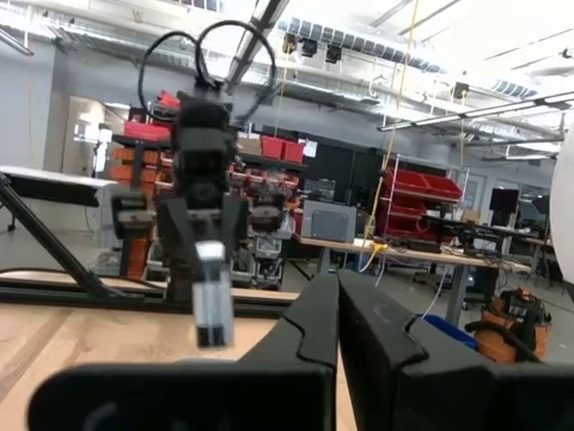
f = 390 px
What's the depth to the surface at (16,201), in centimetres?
63
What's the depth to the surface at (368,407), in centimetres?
7
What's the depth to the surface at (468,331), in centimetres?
274
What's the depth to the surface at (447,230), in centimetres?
444
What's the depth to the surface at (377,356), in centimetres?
7
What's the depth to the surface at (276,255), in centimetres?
236
